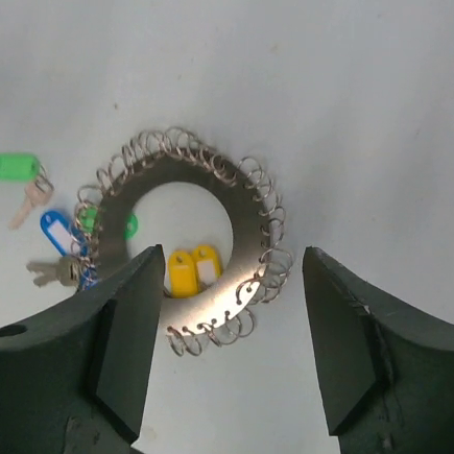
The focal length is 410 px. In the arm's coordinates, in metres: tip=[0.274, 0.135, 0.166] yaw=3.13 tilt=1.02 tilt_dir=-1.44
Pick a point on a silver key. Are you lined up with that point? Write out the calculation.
Silver key: at (66, 271)
Spot straight below the gripper: (282, 254)
Gap right in the picture: about -0.174 m
Gap up in the picture: about -0.013 m
Picture right, in the arm's axes = (cos(yaw), sin(yaw)) = (cos(3.13), sin(3.13)) = (-1.000, 0.012)
Picture up, in the arm's axes = (-sin(yaw), cos(yaw)) = (-0.012, -1.000)
Move = gap right * picture right + gap up * picture up = -0.174 * (-1.000, 0.012) + (-0.013) * (-0.012, -1.000) = (0.174, 0.011) m
Goal = tip + move = (0.274, 0.135) + (0.174, 0.011) = (0.448, 0.146) m
Distance to move = sqrt(0.174^2 + 0.011^2) = 0.174 m
Lined up (within 0.02 m)? 0.174 >= 0.02, so no
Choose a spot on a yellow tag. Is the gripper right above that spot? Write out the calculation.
Yellow tag: at (184, 280)
Spot straight below the gripper: (282, 254)
Gap right in the picture: about -0.073 m
Gap up in the picture: about -0.018 m
Picture right, in the arm's axes = (cos(yaw), sin(yaw)) = (cos(3.13), sin(3.13)) = (-1.000, 0.012)
Picture up, in the arm's axes = (-sin(yaw), cos(yaw)) = (-0.012, -1.000)
Move = gap right * picture right + gap up * picture up = -0.073 * (-1.000, 0.012) + (-0.018) * (-0.012, -1.000) = (0.073, 0.017) m
Goal = tip + move = (0.274, 0.135) + (0.073, 0.017) = (0.347, 0.152) m
Distance to move = sqrt(0.073^2 + 0.017^2) = 0.075 m
Lined up (within 0.02 m)? 0.075 >= 0.02, so no
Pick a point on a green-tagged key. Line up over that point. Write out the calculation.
Green-tagged key: at (5, 165)
Spot straight below the gripper: (282, 254)
Gap right in the picture: about -0.233 m
Gap up in the picture: about 0.075 m
Picture right, in the arm's axes = (cos(yaw), sin(yaw)) = (cos(3.13), sin(3.13)) = (-1.000, 0.012)
Picture up, in the arm's axes = (-sin(yaw), cos(yaw)) = (-0.012, -1.000)
Move = gap right * picture right + gap up * picture up = -0.233 * (-1.000, 0.012) + 0.075 * (-0.012, -1.000) = (0.232, -0.078) m
Goal = tip + move = (0.274, 0.135) + (0.232, -0.078) = (0.506, 0.057) m
Distance to move = sqrt(0.232^2 + (-0.078)^2) = 0.245 m
Lined up before moving (within 0.02 m)? 0.245 >= 0.02, so no
